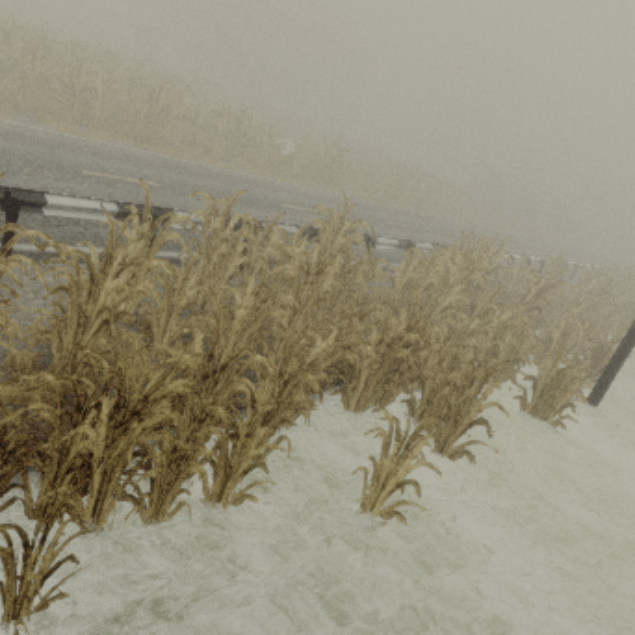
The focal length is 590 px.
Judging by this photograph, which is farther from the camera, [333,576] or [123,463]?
[333,576]

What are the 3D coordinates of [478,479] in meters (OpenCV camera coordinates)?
(2.36, 2.38, 8.27)

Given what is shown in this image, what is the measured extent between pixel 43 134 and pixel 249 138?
454 inches

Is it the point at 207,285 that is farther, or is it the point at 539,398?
the point at 539,398

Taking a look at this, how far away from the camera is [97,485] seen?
16.0ft

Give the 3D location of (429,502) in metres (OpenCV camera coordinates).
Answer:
(1.46, 2.37, 7.33)

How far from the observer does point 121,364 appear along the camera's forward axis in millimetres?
4430

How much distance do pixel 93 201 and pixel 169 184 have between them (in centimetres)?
584

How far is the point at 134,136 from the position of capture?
20192mm

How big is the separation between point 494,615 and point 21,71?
18944 mm

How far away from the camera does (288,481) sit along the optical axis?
6.79 metres

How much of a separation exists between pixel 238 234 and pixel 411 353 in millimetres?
2864

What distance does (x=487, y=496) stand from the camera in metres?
7.93

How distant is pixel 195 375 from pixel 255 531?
1759 millimetres

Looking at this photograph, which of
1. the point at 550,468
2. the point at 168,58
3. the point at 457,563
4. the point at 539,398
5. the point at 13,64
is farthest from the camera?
the point at 168,58

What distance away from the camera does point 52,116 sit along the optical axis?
1793 centimetres

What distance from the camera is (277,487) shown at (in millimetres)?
6629

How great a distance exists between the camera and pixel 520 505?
7987 millimetres

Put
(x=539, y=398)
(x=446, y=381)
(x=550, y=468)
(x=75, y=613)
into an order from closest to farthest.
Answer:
(x=75, y=613), (x=446, y=381), (x=550, y=468), (x=539, y=398)

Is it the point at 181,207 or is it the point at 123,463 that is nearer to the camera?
the point at 123,463

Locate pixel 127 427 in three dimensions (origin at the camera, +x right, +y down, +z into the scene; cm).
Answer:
(-137, 84, 465)

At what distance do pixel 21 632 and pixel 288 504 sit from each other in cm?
282
